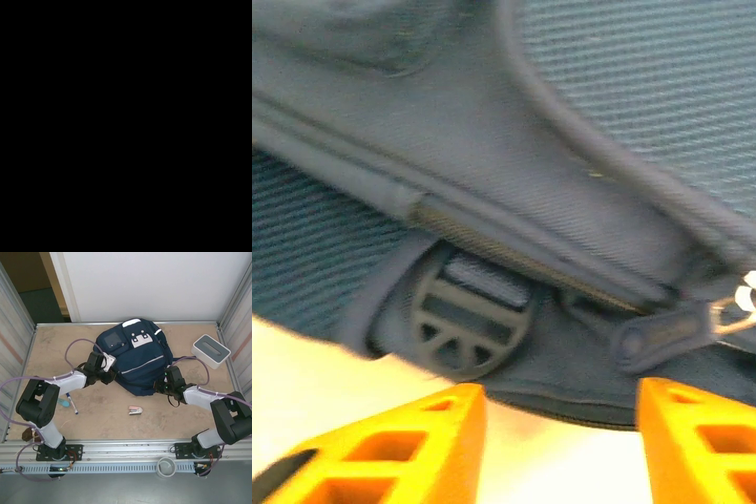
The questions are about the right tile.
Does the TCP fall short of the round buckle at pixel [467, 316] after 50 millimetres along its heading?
nope

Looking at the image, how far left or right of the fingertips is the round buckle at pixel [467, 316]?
2.7 centimetres to the left

